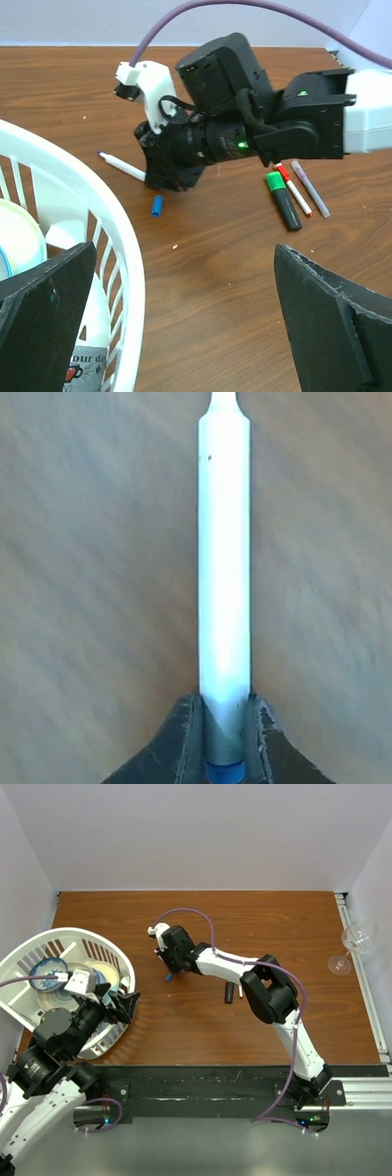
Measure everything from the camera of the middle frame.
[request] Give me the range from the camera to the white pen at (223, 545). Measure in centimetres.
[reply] 14.0 centimetres.
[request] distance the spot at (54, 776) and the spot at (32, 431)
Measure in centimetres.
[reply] 9.0 centimetres.
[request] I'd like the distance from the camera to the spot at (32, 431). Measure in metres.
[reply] 0.149 metres.
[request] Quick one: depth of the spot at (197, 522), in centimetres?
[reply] 14.9 centimetres.
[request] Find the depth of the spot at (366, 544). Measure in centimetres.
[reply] 14.8 centimetres.
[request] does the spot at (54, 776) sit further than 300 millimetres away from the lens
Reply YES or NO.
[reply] NO.
